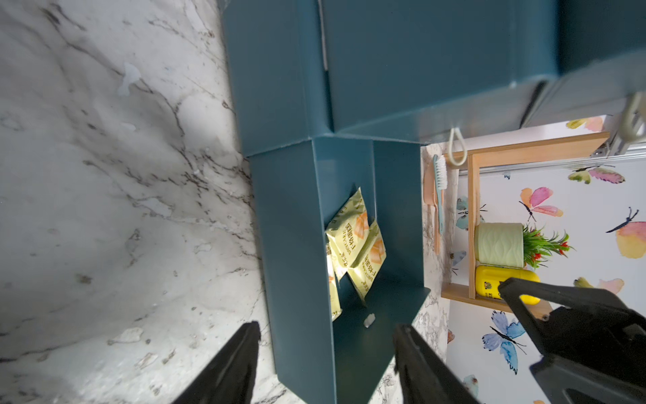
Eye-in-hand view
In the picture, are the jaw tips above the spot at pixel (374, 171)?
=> no
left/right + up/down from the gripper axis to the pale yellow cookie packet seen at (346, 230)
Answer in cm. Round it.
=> right 2 cm / down 3 cm
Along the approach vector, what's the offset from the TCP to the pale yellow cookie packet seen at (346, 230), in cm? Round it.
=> 12 cm
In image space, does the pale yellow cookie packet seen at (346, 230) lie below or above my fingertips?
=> above
